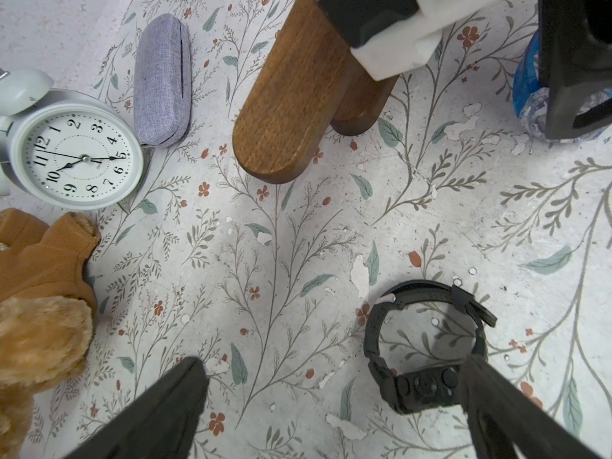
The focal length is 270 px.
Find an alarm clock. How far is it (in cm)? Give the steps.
Pixel: (62, 146)
Edge pixels: (41, 199), (61, 89)
Span in the image = √((61 − 41)² + (199 − 89)²) = 112 px
Actual span ≈ 9.8 cm
Depth = focal length × actual span ÷ span in the image = 270 × 9.8 ÷ 112 = 23.6 cm
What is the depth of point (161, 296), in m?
0.287
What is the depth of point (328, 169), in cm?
23.3
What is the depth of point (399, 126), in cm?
21.3
